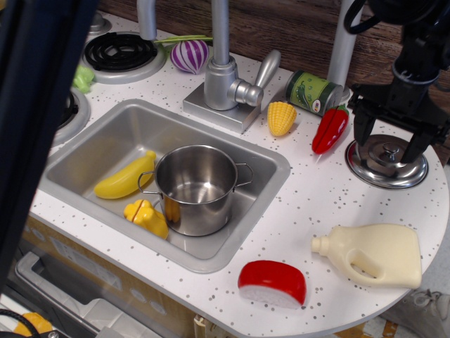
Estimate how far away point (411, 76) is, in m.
0.380
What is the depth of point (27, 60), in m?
0.139
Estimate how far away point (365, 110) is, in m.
0.439
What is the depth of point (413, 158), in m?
0.447
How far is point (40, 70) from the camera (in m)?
0.144
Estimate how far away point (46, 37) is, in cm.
13.9
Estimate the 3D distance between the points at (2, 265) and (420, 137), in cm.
38.0
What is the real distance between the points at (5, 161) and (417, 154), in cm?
39.7
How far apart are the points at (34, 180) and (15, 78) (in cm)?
4.4
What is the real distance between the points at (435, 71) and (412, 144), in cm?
8.1
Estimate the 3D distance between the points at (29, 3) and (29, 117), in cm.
3.9
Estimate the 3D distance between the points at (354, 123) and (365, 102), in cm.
2.8
